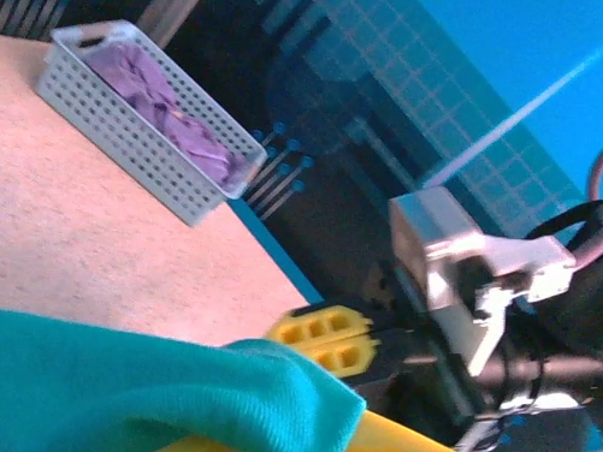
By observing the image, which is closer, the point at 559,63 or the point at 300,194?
the point at 559,63

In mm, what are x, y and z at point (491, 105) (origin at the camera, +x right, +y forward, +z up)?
(263, 654, 167)

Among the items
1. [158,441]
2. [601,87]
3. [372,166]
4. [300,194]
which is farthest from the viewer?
[300,194]

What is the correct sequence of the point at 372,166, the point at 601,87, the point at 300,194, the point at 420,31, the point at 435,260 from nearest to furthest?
the point at 435,260 < the point at 601,87 < the point at 420,31 < the point at 372,166 < the point at 300,194

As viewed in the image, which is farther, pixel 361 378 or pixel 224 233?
pixel 224 233

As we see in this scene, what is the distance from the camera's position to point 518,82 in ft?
2.087

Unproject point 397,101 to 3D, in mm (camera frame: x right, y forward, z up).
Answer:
(142, 701, 183)

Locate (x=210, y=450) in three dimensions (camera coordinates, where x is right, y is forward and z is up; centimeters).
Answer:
(-1.4, 6.8, -3.4)

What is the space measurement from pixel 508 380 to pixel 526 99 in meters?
0.518

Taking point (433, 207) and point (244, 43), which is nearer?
point (433, 207)

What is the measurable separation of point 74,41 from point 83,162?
15.8cm

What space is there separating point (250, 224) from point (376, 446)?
0.732 m

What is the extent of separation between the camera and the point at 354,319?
0.226 metres

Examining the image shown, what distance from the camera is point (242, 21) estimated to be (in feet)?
2.504

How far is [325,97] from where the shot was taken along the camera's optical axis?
2.426ft

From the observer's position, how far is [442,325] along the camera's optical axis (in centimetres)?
21.6

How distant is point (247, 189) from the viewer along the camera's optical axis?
0.823 metres

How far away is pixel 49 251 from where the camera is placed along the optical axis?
46.7 centimetres

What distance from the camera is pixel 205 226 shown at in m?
0.684

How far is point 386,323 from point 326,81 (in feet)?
1.885

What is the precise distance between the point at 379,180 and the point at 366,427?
2.224 ft

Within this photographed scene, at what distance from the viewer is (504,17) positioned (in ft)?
2.054

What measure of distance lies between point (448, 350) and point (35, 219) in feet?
1.432
